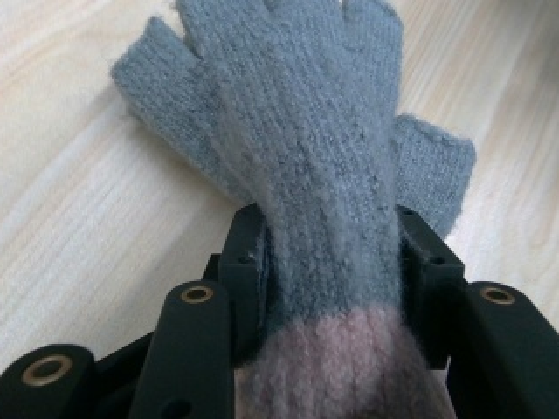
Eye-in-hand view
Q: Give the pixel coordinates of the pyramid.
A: I can't find the pyramid in this picture.
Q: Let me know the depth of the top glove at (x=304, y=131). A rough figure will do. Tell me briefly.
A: 9 centimetres or so.
